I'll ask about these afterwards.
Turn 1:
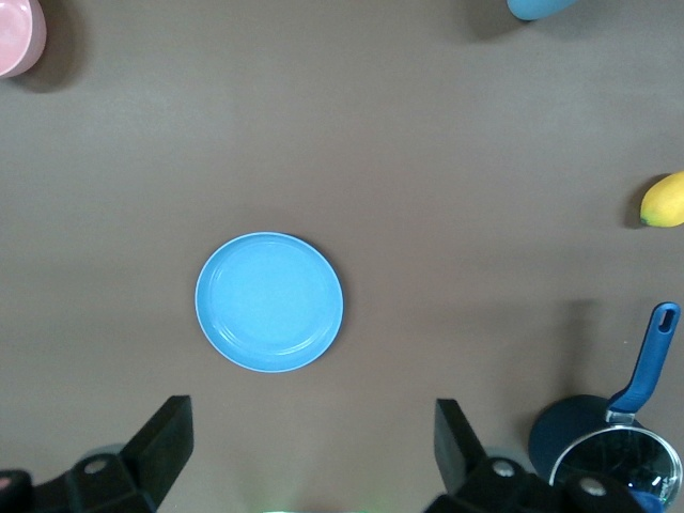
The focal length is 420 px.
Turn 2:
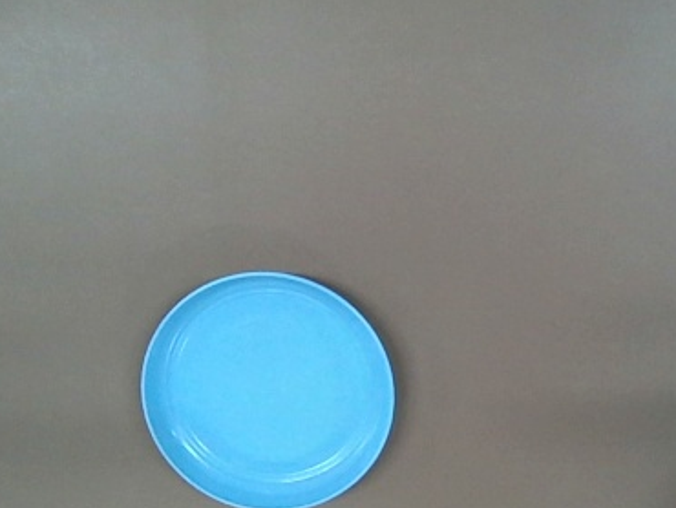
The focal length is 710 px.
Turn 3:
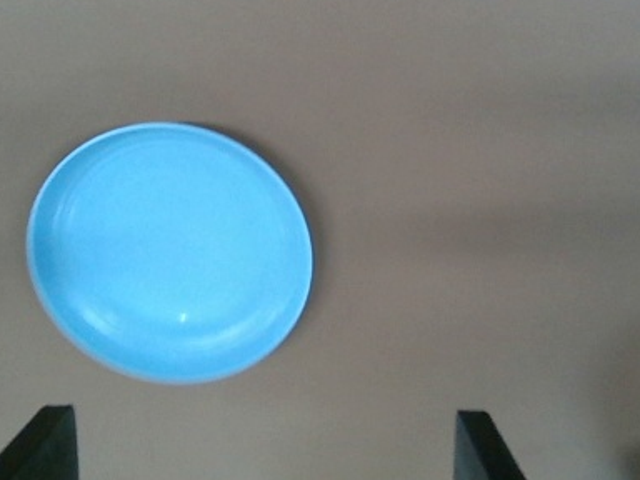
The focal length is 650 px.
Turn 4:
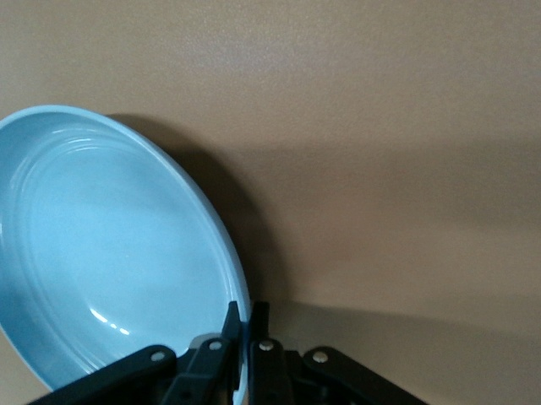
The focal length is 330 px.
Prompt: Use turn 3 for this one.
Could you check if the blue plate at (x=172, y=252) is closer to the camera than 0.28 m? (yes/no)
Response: no

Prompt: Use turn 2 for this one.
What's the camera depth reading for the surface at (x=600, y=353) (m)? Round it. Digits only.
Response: 0.54

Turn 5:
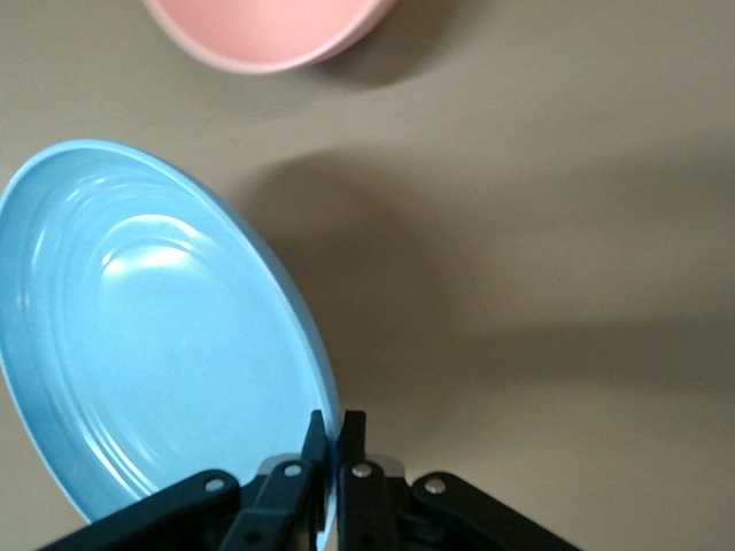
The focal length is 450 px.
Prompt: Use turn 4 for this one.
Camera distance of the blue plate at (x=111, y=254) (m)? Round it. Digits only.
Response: 0.19

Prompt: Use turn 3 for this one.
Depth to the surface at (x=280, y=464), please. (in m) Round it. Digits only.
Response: 0.55

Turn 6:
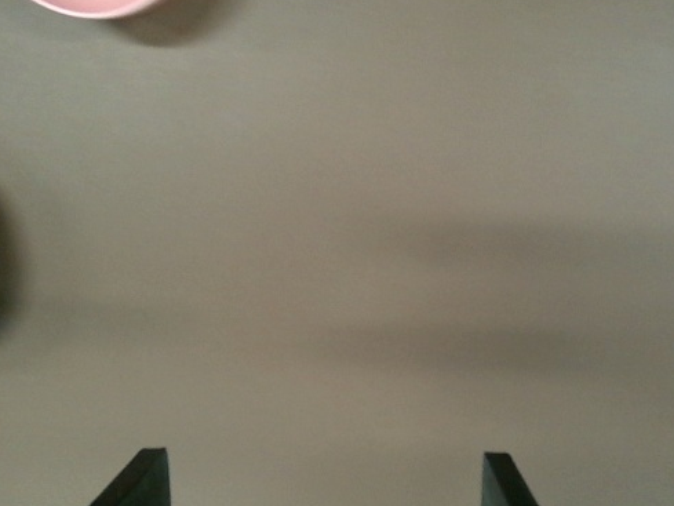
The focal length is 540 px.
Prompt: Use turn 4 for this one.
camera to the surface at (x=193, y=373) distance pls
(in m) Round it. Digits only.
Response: 0.10

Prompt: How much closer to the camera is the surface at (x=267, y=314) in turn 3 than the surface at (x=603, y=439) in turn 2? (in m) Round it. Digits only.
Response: 0.07

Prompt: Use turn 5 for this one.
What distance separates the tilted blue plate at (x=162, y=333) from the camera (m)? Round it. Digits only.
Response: 0.19

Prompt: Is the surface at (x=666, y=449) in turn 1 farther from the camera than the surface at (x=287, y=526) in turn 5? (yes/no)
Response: yes

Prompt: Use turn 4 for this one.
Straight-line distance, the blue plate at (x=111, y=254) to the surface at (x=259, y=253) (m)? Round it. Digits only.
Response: 0.09

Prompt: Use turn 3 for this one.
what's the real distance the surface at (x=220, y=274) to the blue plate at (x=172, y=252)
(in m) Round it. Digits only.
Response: 0.04

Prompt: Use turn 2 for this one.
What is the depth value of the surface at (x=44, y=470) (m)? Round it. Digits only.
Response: 0.61

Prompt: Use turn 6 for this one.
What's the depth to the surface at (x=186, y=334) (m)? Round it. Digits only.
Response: 0.44

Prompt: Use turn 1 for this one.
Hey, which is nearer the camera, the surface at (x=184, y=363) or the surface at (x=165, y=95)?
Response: surface at (x=165, y=95)

